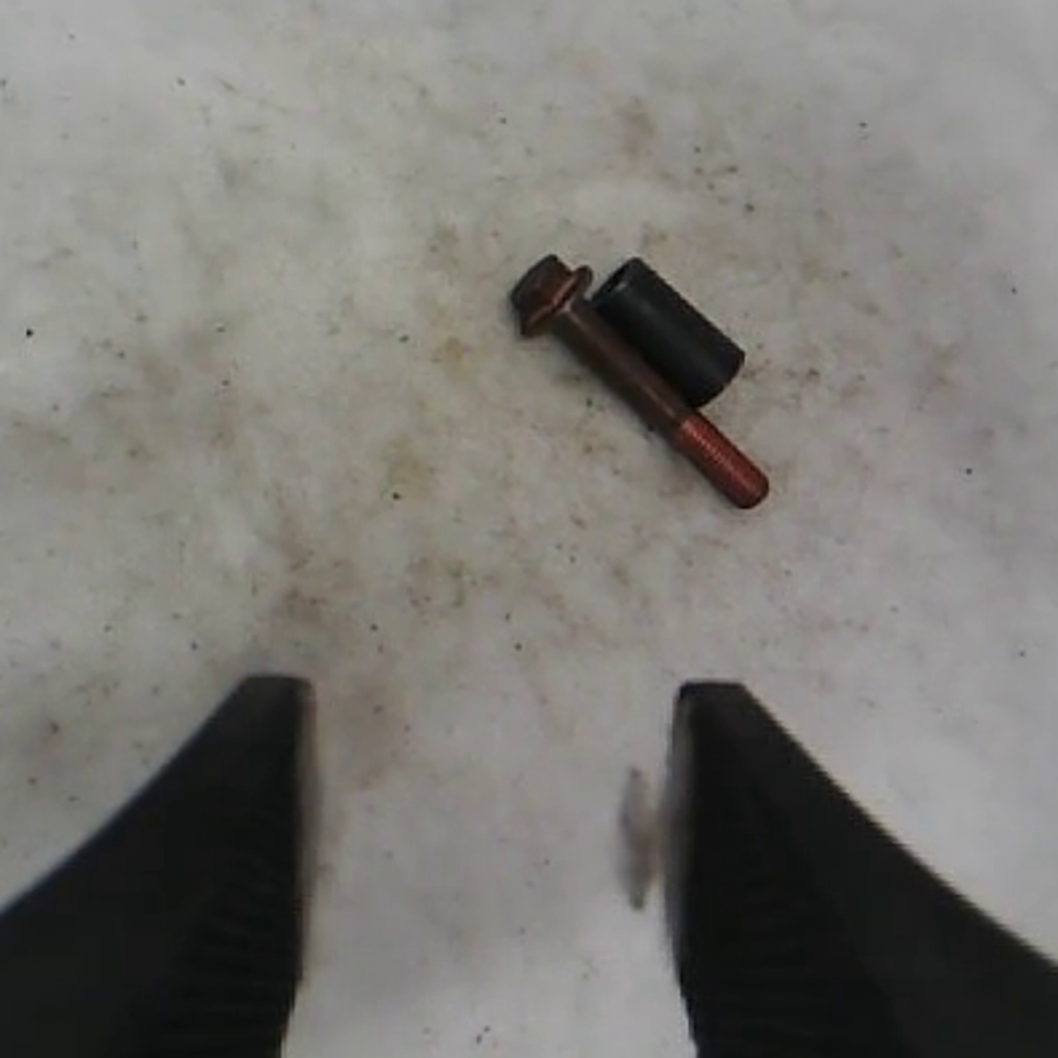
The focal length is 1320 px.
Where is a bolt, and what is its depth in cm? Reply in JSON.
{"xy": [550, 301], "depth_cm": 27.8}
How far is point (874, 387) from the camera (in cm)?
33.0
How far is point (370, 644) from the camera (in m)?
0.255
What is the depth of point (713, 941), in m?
0.104
